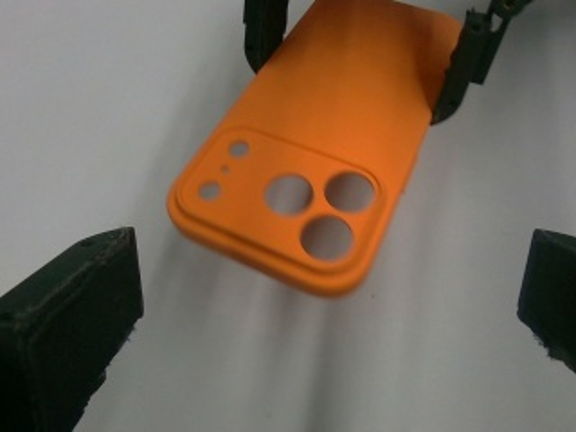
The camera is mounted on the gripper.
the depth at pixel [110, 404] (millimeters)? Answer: 180 millimeters
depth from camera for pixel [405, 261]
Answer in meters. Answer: 0.202 meters
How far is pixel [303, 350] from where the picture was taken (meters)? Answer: 0.186 meters
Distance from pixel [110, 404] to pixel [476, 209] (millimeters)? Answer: 208 millimeters
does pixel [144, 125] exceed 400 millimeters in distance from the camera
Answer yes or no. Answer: no
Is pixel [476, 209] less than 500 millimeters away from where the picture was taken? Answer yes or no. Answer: yes
